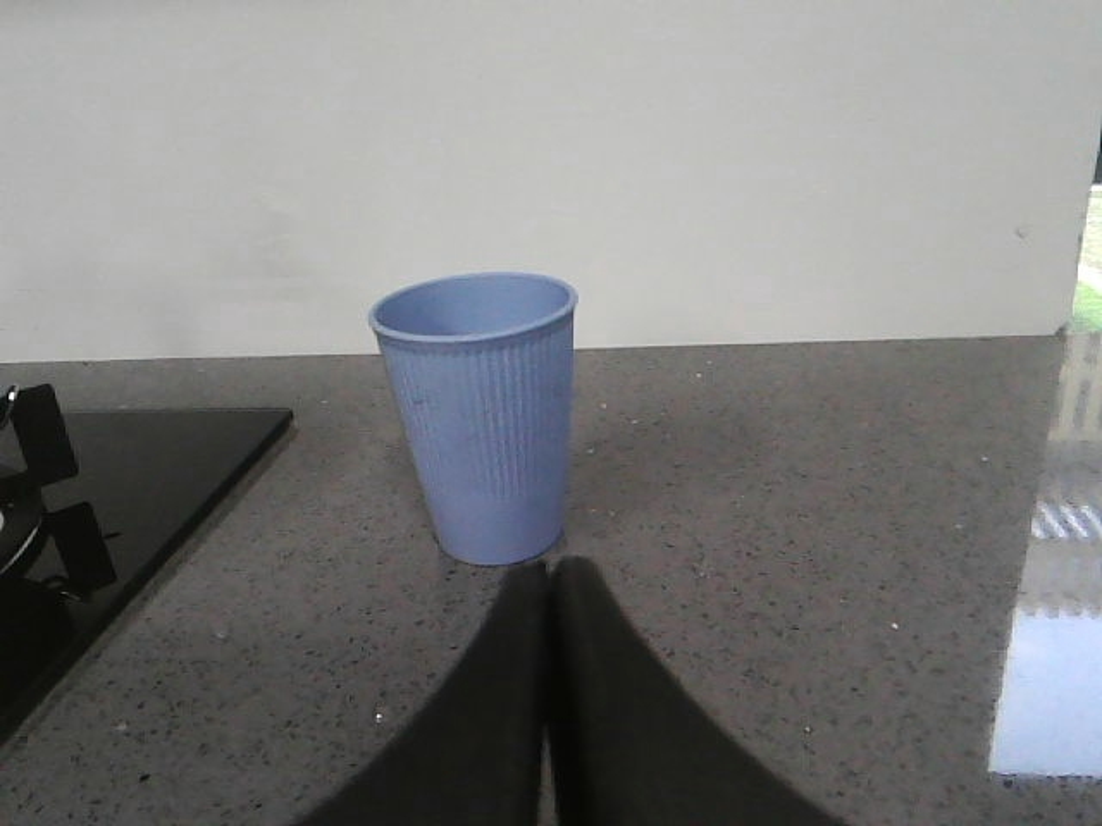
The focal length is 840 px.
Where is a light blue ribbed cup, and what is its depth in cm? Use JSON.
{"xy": [476, 345], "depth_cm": 29.6}
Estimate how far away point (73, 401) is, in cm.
54.9
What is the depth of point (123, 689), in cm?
30.4
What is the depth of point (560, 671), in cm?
9.0
